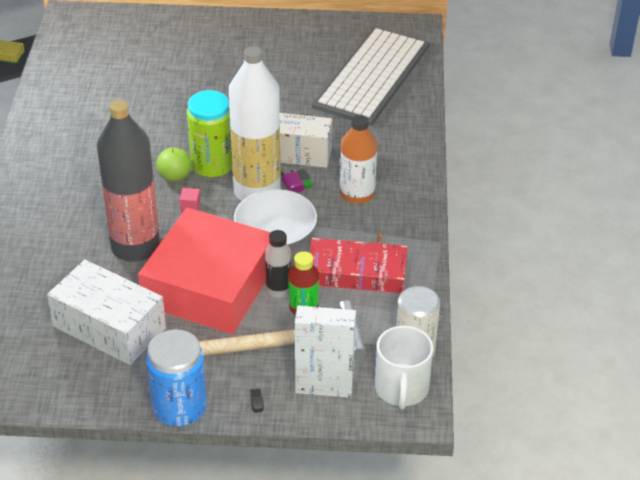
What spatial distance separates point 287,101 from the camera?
2.684 m

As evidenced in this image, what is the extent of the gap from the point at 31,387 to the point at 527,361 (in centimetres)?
133.5

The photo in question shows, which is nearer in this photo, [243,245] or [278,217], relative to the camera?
[243,245]

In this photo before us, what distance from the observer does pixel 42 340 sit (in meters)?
2.209

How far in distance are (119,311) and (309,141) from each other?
1.802ft

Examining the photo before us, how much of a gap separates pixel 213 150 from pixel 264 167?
0.390 feet

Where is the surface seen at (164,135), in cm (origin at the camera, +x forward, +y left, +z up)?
(260.2, 30.3, 20.4)

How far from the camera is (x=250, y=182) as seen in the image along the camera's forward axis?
242.3 cm

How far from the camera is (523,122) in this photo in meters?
3.728

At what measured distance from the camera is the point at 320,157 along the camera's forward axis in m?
2.520

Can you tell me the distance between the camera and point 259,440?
6.805 ft

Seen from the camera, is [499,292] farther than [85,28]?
Yes

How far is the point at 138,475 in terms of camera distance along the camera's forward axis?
2.838 m

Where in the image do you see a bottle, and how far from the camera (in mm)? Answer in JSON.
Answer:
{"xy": [255, 127], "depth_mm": 2334}

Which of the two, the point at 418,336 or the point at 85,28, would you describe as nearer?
the point at 418,336

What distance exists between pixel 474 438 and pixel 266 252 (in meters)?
0.907

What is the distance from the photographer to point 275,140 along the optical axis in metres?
2.379

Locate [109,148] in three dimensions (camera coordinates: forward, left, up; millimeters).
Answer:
(2185, 345, 150)
